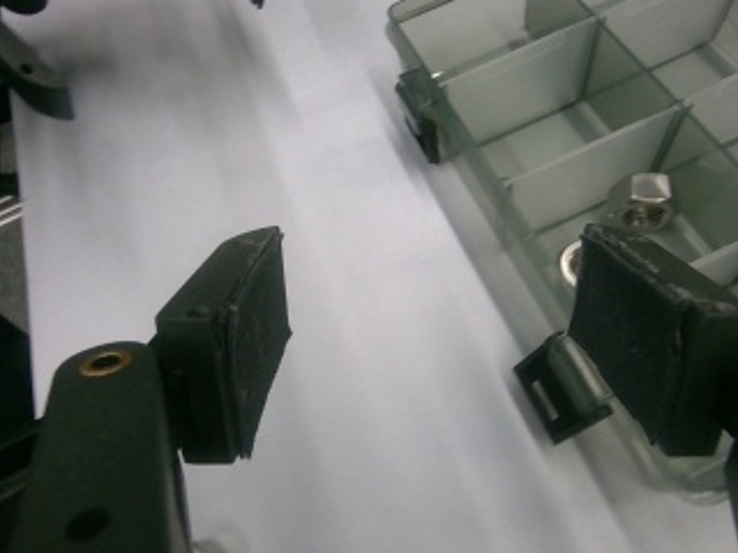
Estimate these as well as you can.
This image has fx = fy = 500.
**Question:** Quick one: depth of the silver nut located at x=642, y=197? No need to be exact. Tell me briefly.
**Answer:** 16 cm.

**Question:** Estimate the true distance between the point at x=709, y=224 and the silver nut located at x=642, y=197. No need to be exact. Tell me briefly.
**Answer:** Close to 3 cm.

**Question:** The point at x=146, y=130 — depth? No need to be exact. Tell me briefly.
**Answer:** Approximately 26 cm.

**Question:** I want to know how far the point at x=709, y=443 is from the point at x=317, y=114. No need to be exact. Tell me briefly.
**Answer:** ~21 cm

